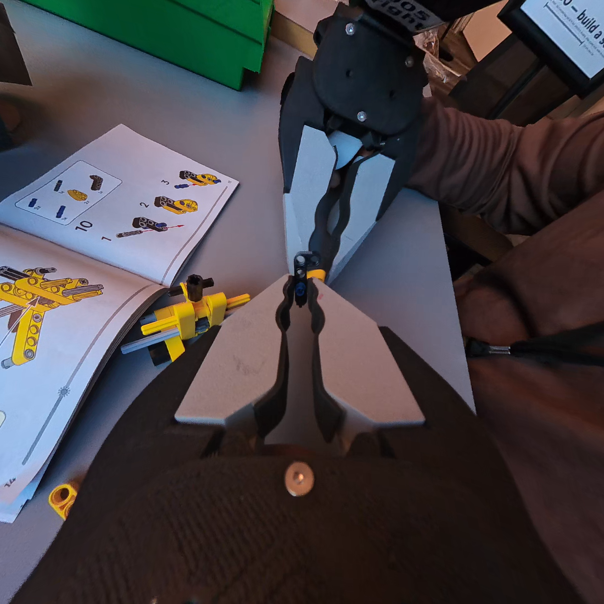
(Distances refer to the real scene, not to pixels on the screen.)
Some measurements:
**Work out how far the spot at pixel (156,79) is from the spot at pixel (337,58).**
Approx. 21.2 cm.

**In this photo, does the spot at pixel (11,141) lie less than 8 cm from the point the shot was taken from?**
Nope.

**Distance to the spot at pixel (281,39) exceeds distance to the spot at pixel (324,143) by how much?**
Approx. 23.6 cm.

**Say the depth of the spot at pixel (545,38).**
Approx. 47.6 cm.

**Do you think the spot at pixel (42,30) or the spot at pixel (337,58) is closer to the camera?**
The spot at pixel (337,58).

**If I'm looking through this camera, how far away is the spot at pixel (156,79)?**
Approx. 25.0 cm.

